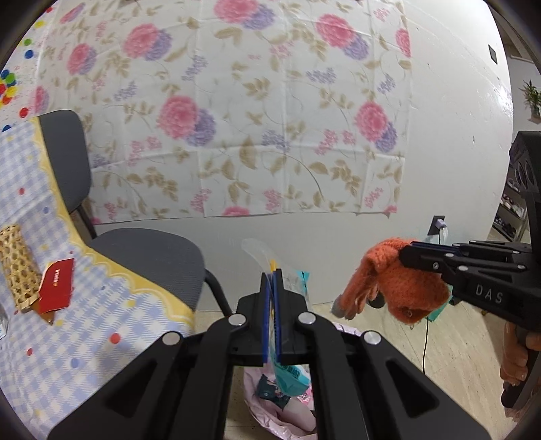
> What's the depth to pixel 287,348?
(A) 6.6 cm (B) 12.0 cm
(A) 6.6 cm
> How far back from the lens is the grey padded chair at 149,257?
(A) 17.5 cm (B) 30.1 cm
(B) 30.1 cm
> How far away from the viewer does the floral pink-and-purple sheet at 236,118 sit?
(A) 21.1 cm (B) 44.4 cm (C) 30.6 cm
(B) 44.4 cm
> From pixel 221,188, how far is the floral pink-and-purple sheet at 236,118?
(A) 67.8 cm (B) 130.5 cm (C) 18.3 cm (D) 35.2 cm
(C) 18.3 cm
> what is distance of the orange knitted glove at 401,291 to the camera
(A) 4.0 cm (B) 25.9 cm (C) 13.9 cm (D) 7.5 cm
(C) 13.9 cm
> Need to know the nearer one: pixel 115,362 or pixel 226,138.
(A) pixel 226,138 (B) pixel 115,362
(B) pixel 115,362
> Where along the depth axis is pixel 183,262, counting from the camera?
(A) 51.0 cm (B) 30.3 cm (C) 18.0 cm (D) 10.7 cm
(B) 30.3 cm
